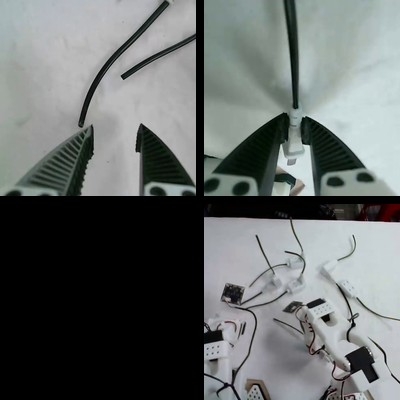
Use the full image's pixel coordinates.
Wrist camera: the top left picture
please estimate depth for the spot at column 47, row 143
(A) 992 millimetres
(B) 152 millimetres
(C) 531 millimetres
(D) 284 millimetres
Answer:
(B)
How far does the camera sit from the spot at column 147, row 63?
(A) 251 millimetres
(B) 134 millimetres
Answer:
(B)
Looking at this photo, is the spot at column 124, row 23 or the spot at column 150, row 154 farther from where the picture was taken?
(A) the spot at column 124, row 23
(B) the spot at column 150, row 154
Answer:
(A)
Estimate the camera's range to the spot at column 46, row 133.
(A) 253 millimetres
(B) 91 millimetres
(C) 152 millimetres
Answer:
(C)
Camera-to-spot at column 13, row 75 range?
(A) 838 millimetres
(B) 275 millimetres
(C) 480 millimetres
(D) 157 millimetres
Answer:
(D)
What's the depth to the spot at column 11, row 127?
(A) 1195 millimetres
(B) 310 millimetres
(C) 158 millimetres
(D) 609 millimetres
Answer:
(C)
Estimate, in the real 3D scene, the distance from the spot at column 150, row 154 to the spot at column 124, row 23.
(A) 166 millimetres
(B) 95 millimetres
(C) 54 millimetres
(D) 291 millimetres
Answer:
(B)
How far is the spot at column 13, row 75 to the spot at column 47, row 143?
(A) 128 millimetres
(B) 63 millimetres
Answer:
(B)
